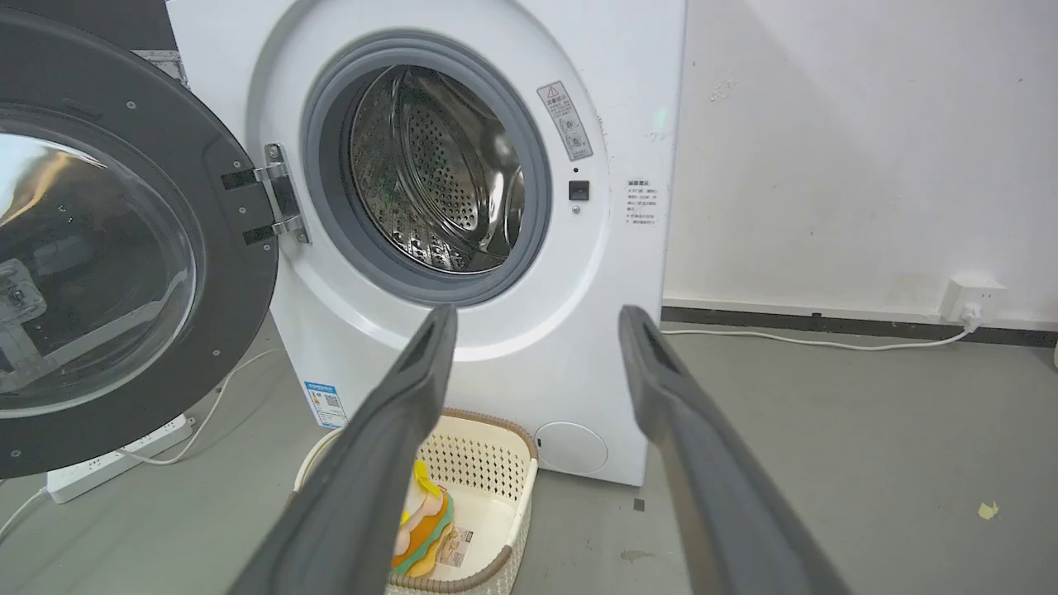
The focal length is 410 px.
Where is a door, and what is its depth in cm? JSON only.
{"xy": [107, 264], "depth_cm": 41.4}
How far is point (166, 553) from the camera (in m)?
0.60
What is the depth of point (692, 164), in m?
0.89
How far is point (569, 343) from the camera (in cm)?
52.7
